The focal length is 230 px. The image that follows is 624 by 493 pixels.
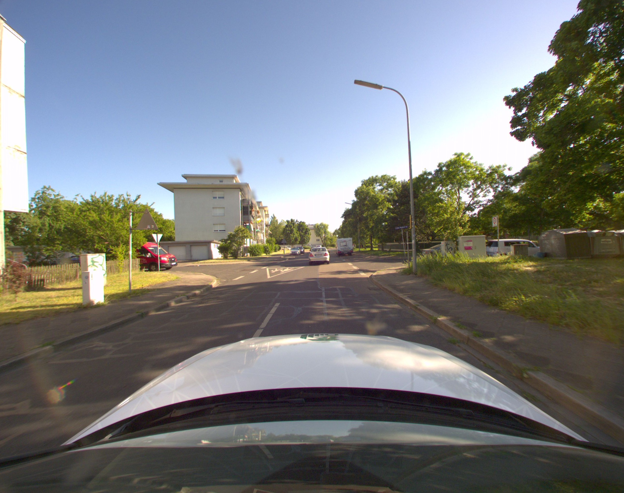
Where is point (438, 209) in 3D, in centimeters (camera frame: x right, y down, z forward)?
(765, -222, 1461)

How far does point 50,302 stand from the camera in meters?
7.21

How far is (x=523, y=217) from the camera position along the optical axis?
2459 centimetres

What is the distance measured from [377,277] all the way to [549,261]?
8.64m

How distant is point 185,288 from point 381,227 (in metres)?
26.4

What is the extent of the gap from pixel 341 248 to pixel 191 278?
23.5 m

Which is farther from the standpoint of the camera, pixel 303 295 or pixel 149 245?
pixel 149 245

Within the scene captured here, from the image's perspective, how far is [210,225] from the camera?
3922 cm

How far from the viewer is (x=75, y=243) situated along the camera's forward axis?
14.3m

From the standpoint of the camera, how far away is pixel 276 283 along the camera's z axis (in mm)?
10143

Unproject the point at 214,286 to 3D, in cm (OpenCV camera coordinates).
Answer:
(-474, 190, 1090)

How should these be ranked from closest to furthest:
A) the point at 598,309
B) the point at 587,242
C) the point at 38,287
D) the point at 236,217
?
the point at 598,309 → the point at 38,287 → the point at 587,242 → the point at 236,217

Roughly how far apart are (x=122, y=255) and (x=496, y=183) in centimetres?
3218

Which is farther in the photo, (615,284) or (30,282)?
(30,282)

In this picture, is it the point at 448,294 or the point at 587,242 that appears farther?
the point at 587,242

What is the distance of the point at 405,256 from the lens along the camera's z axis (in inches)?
946

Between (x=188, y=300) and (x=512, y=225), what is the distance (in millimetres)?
34358

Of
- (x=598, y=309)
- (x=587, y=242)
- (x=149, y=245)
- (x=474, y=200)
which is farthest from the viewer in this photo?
(x=474, y=200)

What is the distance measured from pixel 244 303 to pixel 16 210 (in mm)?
13229

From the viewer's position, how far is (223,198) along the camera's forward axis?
39814 millimetres

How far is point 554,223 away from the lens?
1157 inches

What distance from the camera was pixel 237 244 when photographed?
32784mm

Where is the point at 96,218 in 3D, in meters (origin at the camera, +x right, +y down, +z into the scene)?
(-13.04, -1.58, 13.86)
